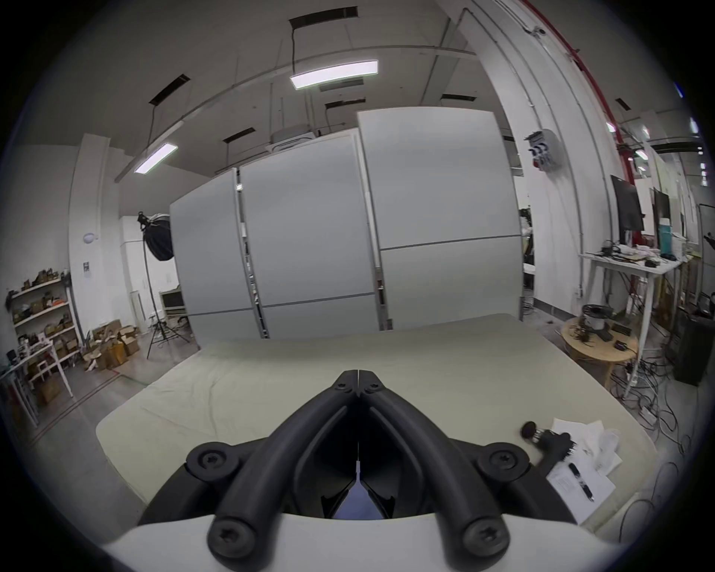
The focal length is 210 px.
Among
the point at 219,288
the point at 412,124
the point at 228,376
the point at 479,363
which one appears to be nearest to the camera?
the point at 479,363

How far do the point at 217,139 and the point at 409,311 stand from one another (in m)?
8.073

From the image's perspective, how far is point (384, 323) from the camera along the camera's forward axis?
1.603 m

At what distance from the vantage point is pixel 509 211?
4.345 ft

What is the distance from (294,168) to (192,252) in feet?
4.143

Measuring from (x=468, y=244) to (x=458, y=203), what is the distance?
1.015 ft

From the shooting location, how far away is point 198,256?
1621 millimetres

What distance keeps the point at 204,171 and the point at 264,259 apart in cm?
897.5

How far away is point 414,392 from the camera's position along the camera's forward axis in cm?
62.6

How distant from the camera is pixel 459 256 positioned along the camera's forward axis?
4.686 feet

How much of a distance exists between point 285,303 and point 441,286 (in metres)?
1.214

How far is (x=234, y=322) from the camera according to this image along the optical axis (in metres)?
1.708

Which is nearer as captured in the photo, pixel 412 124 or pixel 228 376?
pixel 228 376

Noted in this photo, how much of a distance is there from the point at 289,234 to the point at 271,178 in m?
0.494

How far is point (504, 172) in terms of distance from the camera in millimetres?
1265

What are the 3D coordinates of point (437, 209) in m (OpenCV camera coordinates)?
(0.572, -0.551, 1.376)

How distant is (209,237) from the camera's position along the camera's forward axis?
5.155 ft

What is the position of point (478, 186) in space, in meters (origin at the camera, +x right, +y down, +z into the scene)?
(0.910, -0.757, 1.312)

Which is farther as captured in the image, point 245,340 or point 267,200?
point 267,200

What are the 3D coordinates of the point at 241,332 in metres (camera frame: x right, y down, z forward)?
(-1.056, 0.418, 1.720)

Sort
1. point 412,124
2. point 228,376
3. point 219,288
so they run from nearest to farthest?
1. point 228,376
2. point 412,124
3. point 219,288

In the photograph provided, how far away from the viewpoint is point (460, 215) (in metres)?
1.369
